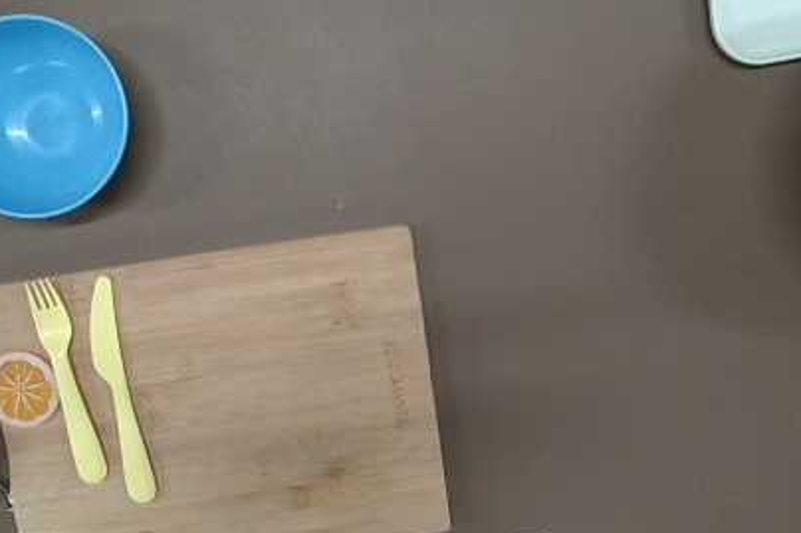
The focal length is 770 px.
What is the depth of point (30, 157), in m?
0.55
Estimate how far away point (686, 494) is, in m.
0.59
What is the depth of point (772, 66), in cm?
55.8
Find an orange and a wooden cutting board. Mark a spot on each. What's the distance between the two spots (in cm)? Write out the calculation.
Orange: at (22, 397), depth ~ 57.0 cm
Wooden cutting board: at (278, 363), depth ~ 56.9 cm
Difference in the image plane ~ 19.3 cm
Depth difference = 57.0 - 56.9 = 0.1 cm
Total distance = sqrt(difference in the image plane**2 + depth difference**2) = sqrt(19.3**2 + 0.1**2) = 19.3 cm
